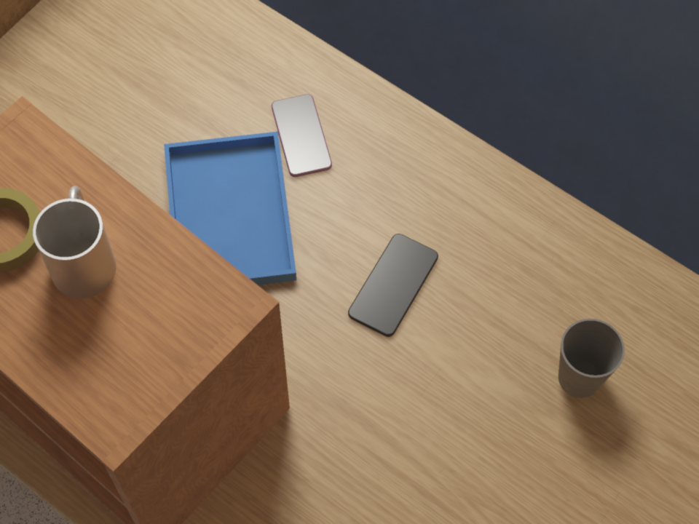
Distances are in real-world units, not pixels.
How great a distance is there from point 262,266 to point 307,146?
0.716 ft

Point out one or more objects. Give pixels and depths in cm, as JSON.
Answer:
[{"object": "phone", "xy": [392, 284], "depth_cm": 197.6}, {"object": "cup", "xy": [588, 356], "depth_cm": 191.7}]

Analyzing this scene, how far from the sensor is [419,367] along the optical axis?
192.5cm

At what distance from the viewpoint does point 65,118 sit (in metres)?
2.11

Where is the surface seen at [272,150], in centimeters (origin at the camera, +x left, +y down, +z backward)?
(12.2, -17.7, -208.5)

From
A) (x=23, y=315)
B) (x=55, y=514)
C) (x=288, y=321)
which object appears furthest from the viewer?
(x=55, y=514)

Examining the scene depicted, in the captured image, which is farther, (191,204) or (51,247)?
(191,204)

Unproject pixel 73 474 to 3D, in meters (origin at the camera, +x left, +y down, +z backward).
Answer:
(0.383, 0.296, -1.832)

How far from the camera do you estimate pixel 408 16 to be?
7.667 feet

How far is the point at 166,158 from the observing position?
2051 millimetres

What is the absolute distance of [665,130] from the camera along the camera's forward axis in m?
2.11

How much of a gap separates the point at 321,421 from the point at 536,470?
12.29 inches

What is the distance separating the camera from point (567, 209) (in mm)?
2045

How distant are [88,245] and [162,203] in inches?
17.96

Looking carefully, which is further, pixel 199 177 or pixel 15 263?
pixel 199 177

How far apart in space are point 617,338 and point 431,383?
276mm

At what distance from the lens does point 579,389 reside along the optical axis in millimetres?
1867

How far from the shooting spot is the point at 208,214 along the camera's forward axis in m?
2.03
